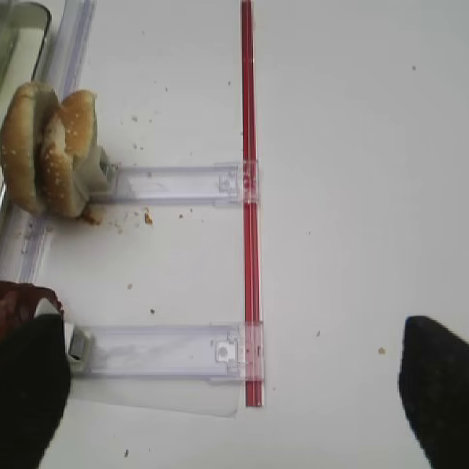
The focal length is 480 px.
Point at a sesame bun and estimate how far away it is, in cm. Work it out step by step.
Position in the image: (33, 105)
Endpoints: (17, 204), (33, 82)
Size in pixels = √((33 − 17)² + (204 − 82)²) = 123 px
Physical size ≈ 7.9 cm
Distance from the camera = focal length × physical size / size in pixels = 480 × 7.9 / 123 = 30.8 cm
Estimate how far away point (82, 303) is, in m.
0.338
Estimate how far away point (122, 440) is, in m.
0.296
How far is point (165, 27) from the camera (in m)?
0.476
